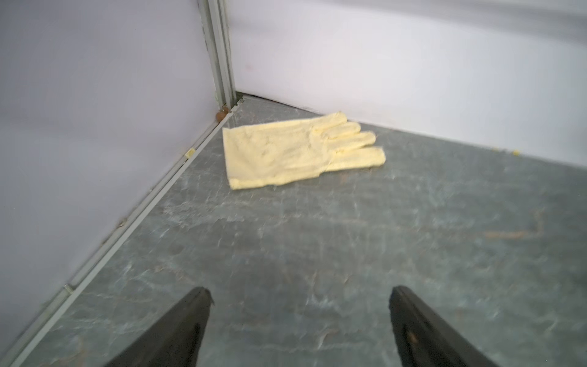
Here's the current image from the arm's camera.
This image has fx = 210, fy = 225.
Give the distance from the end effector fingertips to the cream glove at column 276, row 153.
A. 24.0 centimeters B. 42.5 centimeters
A

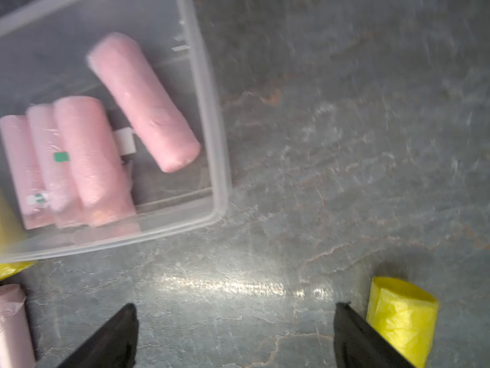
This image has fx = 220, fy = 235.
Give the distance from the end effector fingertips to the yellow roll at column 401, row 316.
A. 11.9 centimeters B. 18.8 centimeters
B

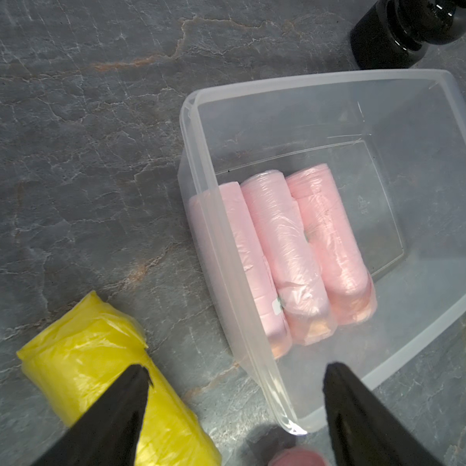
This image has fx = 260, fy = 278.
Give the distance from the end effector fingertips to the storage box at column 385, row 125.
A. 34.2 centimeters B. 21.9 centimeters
A

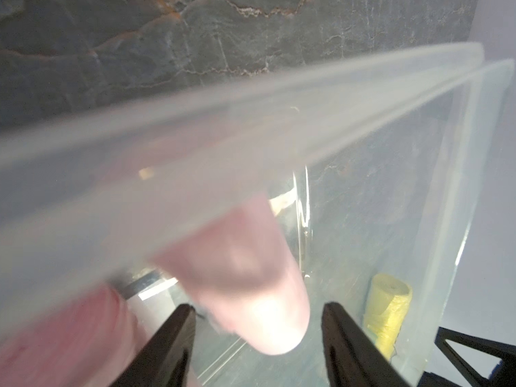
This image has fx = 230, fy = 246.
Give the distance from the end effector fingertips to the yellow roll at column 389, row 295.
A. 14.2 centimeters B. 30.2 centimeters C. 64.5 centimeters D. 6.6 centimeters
B

